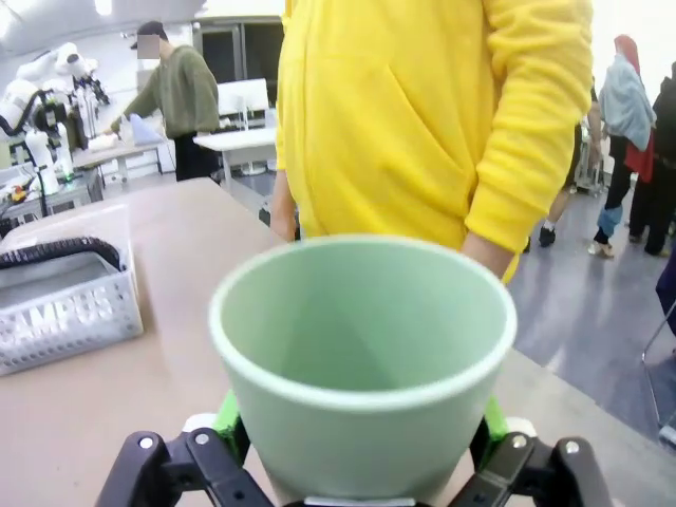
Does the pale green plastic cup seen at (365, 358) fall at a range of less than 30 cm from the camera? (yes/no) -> Yes.
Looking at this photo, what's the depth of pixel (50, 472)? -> 21.6 cm.
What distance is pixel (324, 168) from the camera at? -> 47.8 cm.
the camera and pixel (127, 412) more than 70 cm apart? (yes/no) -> No.
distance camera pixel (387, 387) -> 13.5 cm.
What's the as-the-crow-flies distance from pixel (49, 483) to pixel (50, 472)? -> 1.2 cm.
